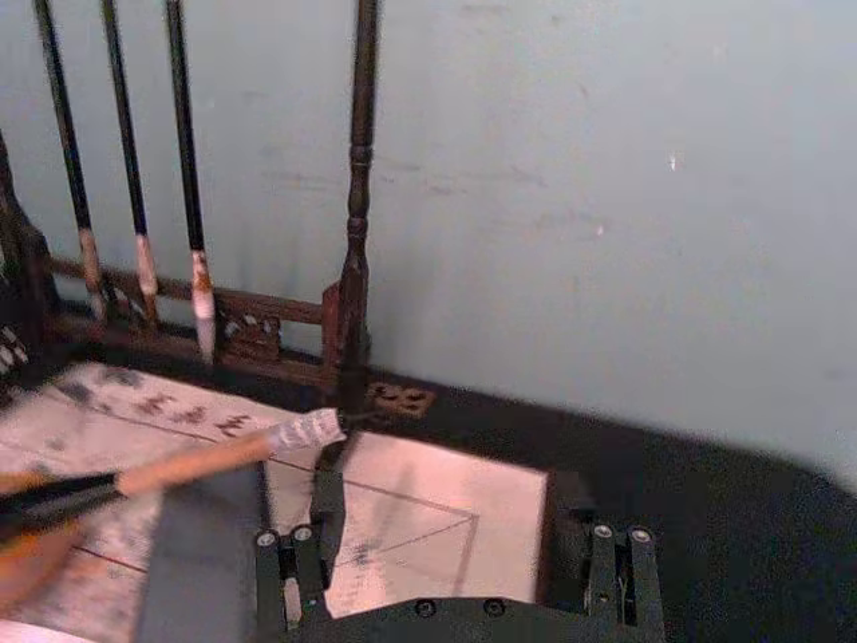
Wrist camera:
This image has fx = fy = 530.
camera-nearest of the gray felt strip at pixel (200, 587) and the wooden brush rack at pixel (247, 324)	The gray felt strip
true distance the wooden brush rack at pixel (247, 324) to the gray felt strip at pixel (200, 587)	18.5 centimeters
